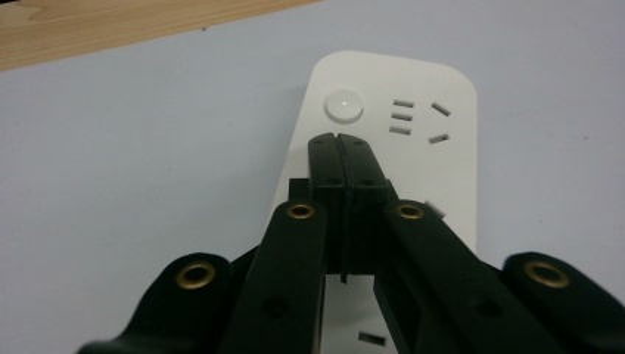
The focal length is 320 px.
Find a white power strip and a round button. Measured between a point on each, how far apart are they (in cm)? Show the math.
White power strip: pixel (389, 99), depth ≈ 12.6 cm
Round button: pixel (344, 102), depth ≈ 12.4 cm
Gap across the image ≈ 1.8 cm
Depth gap = 12.6 - 12.4 = 0.2 cm
Straight-line distance = sqrt(gap across the image^2 + depth gap^2) = sqrt(1.8^2 + 0.2^2) = 1.8 cm
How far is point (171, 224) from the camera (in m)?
0.138
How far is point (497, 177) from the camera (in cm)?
14.6
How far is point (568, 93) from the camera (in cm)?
16.7
